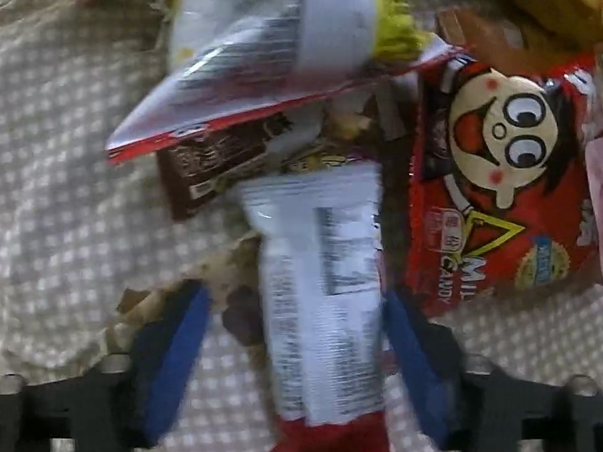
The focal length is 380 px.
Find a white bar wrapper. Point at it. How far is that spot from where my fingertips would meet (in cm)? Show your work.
Where the fingertips would meet: pixel (293, 292), depth: about 13.1 cm
White bar wrapper: pixel (318, 221), depth: about 11.3 cm
Ahead = object depth - fingertip depth = 11.3 - 13.1 = -1.8 cm
Right of the fingertips: about 0.7 cm
Down from the fingertips: about -2.6 cm
Distance = sqrt(ahead^2 + right^2 + down^2) = sqrt((-1.8)^2 + 0.7^2 + (-2.6)^2) = 3.2 cm
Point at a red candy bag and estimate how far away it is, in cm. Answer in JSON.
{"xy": [501, 207], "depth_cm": 11.1}
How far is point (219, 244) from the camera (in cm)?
12.6
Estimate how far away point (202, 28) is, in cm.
8.5
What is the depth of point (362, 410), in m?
0.106
